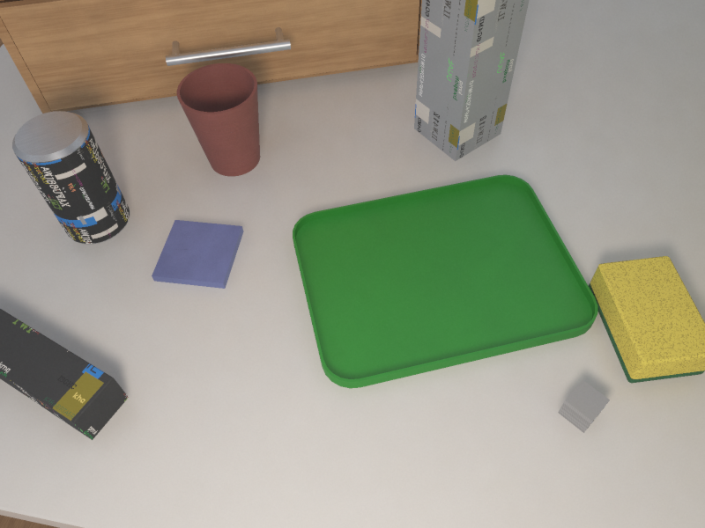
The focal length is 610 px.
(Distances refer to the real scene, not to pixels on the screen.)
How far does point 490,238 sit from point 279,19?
34.3 centimetres

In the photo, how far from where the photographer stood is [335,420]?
0.50 m

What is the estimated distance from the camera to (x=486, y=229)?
612 mm

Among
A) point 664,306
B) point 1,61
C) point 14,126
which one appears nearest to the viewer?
point 664,306

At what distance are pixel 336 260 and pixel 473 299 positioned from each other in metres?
0.14

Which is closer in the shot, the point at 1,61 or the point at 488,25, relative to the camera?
the point at 488,25

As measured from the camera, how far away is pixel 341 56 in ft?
2.43

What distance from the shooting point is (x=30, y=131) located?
0.54m

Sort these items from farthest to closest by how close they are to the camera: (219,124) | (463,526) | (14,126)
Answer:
(14,126)
(219,124)
(463,526)

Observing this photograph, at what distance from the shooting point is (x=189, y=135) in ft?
2.34

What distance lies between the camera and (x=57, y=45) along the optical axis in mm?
666

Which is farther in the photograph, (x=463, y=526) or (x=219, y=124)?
(x=219, y=124)

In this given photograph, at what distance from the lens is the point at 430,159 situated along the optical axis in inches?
26.66

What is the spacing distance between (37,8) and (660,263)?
659 mm

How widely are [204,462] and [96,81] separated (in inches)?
18.45

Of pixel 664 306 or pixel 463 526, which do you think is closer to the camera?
pixel 463 526

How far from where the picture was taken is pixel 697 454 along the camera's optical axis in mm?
475

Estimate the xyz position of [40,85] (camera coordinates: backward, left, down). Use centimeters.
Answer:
(-70.1, 35.8, -20.5)

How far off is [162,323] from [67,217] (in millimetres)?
141

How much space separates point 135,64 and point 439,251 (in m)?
0.41

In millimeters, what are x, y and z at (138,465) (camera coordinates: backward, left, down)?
(-484, 169, 160)

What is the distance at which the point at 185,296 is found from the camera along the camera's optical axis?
0.58 metres

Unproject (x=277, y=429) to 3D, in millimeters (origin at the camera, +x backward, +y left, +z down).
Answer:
(-498, 61, 135)
